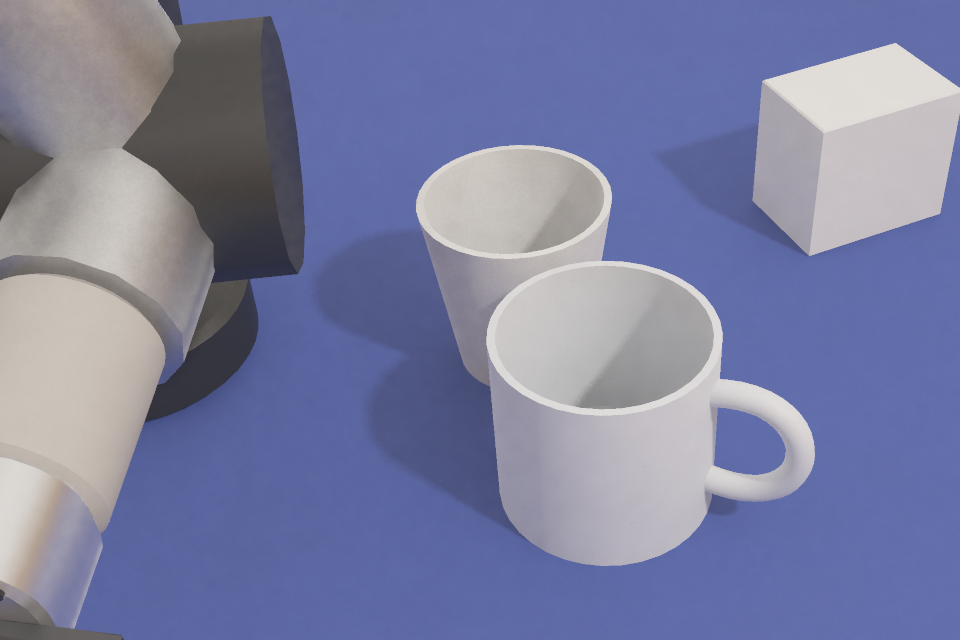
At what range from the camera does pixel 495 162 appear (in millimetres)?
552

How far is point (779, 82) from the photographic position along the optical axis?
598 millimetres

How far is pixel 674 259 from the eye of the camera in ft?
2.016

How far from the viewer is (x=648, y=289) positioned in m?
0.490

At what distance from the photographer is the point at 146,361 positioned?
1.199 ft

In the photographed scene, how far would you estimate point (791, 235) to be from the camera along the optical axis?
0.618m

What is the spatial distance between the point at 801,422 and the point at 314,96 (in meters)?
0.406

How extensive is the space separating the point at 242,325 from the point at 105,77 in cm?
20.9

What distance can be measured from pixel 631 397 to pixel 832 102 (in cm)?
16.9

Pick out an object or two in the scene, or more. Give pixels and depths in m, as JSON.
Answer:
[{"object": "cup", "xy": [507, 220], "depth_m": 0.567}]

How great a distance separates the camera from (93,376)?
0.346 metres

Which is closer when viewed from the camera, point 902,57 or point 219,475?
point 219,475

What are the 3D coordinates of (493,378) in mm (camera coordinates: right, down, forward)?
(5, 21, 458)

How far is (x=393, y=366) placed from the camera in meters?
0.571

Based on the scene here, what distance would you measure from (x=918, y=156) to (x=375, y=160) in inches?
10.89

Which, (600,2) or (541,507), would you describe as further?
(600,2)

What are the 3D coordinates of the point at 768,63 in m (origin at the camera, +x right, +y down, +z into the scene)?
(0.166, -0.147, 0.746)

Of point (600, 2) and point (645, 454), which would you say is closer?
point (645, 454)
